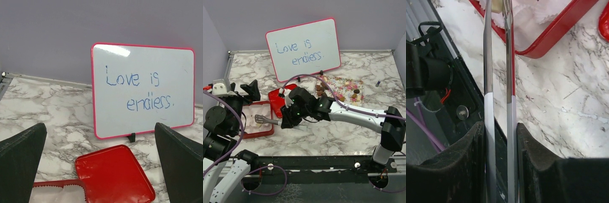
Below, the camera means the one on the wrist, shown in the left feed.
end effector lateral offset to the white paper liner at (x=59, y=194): Left by 4.4 inches
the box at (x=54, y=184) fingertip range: 13.8 inches
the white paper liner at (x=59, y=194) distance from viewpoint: 17.3 inches
